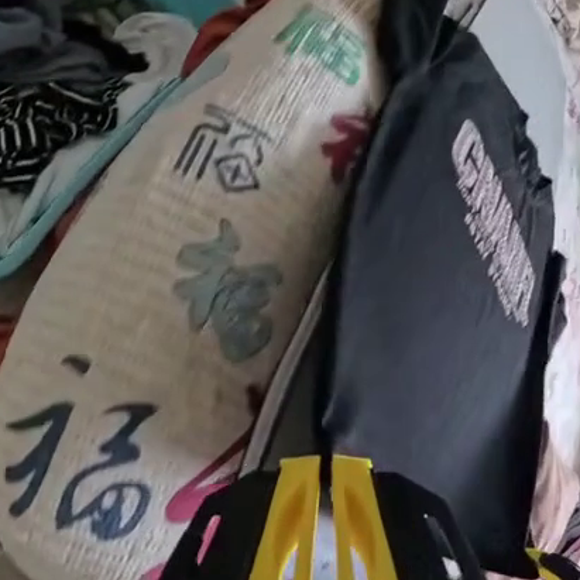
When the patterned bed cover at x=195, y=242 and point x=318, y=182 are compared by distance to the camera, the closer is the patterned bed cover at x=195, y=242.
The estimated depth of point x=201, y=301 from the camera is 0.350 m.
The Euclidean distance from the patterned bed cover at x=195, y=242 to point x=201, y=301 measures 0.053 m.
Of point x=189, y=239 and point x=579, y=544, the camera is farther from point x=579, y=544.
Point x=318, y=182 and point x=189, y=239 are 0.165 m apart.
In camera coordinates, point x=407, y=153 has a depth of 0.508 m.
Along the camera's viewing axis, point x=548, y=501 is 0.820 m out.
